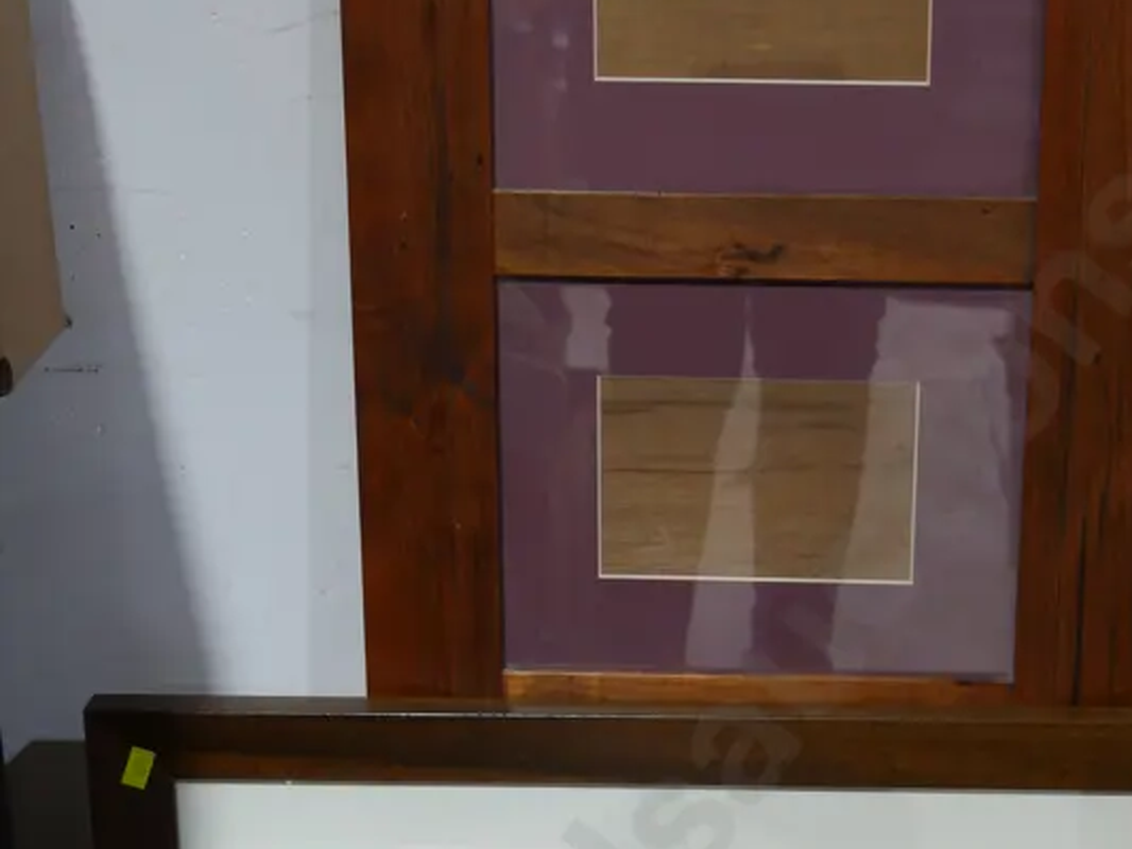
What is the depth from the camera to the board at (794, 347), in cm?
129.9
